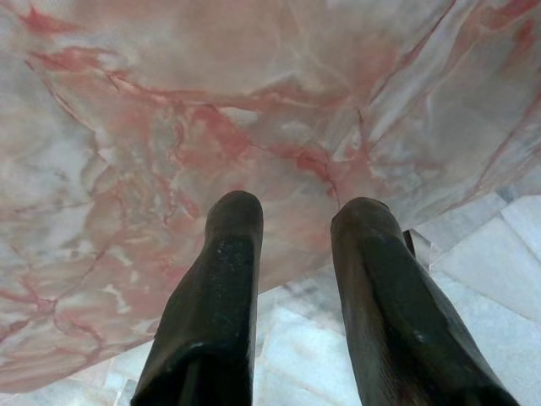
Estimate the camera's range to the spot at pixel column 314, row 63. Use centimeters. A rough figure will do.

23 centimeters

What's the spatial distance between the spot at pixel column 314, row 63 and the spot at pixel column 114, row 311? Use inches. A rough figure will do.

13 inches

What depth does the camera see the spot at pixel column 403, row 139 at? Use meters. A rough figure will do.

0.36 meters

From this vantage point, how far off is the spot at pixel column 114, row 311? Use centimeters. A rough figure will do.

39 centimeters

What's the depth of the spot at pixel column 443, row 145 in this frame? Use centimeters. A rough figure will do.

40 centimeters

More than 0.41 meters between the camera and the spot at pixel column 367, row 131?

no

